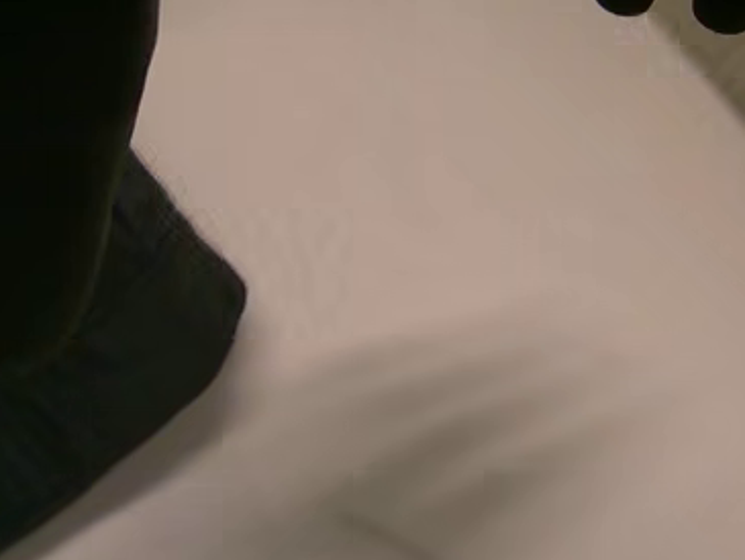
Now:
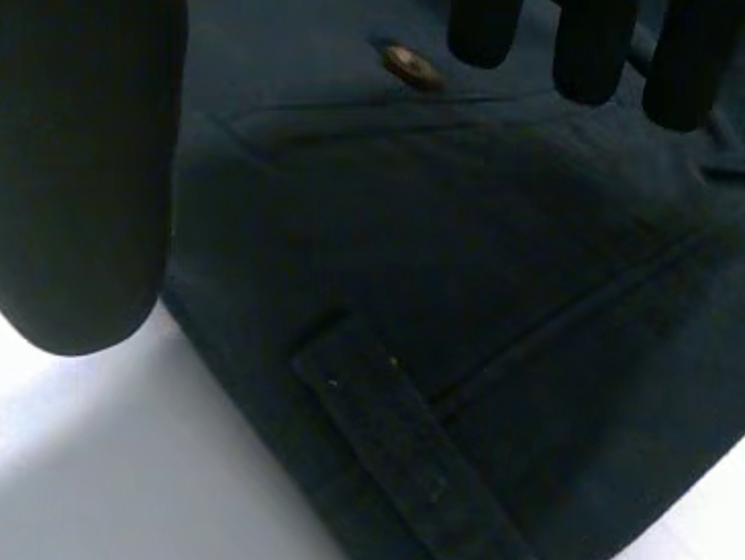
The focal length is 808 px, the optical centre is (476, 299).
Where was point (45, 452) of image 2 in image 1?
out of view
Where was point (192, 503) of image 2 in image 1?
out of view
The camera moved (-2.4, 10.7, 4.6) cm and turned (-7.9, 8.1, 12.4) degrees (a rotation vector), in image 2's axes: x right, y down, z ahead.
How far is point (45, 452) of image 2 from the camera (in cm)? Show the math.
Same point in image 1: out of view, so can't triangulate
Estimated depth ~ 13.2 cm
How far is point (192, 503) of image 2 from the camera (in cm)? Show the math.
Same point in image 1: out of view, so can't triangulate
Estimated depth ~ 13.9 cm
